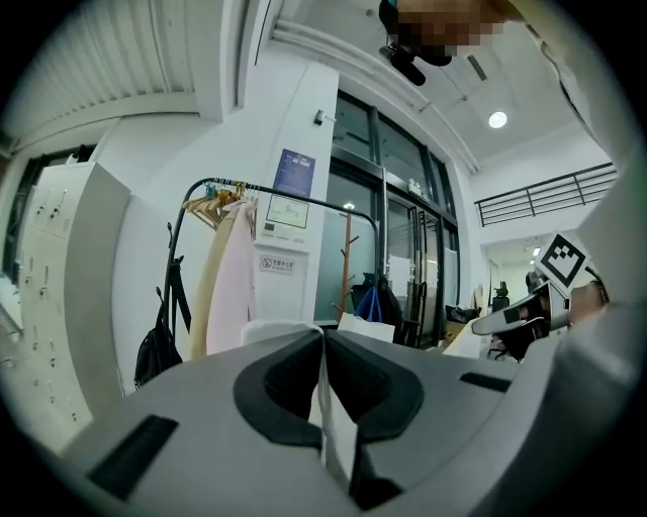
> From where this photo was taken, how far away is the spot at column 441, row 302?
Around 2.371 m.
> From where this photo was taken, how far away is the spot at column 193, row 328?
Around 0.324 m.
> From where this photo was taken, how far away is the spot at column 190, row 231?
Around 0.839 m.
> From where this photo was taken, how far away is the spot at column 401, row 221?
Around 2.172 m.
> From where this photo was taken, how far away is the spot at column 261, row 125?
Around 1.073 m.
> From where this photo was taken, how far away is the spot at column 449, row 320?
Around 2.359 m.
